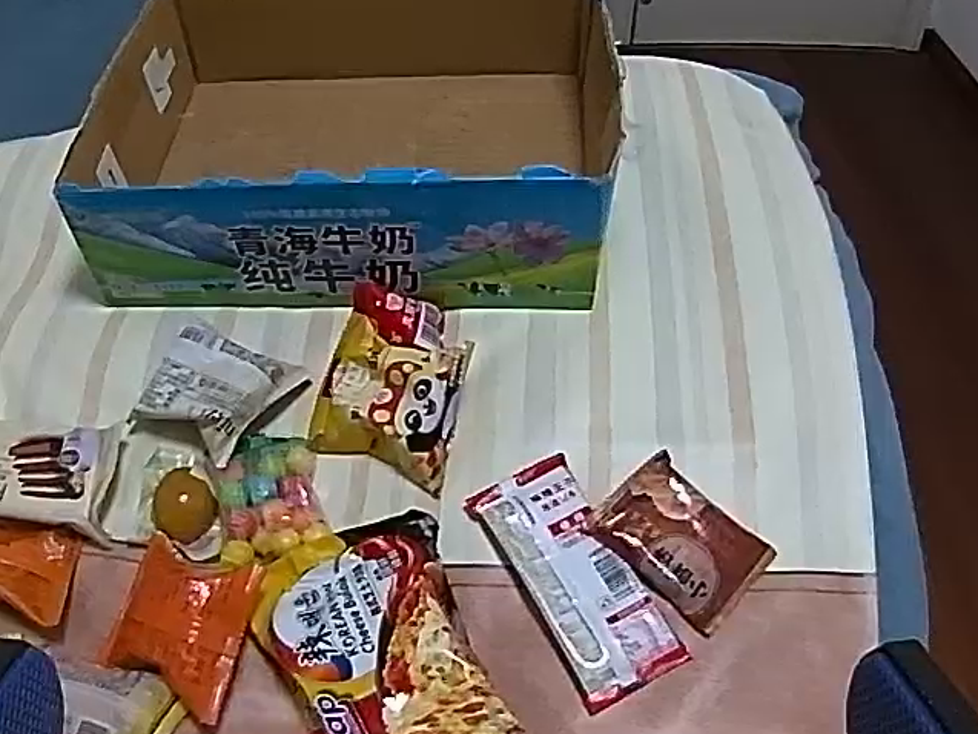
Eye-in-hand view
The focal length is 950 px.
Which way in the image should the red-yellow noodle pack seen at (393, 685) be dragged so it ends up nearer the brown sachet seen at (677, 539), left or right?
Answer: right
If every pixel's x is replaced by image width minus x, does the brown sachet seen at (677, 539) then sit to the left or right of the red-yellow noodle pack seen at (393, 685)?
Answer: left
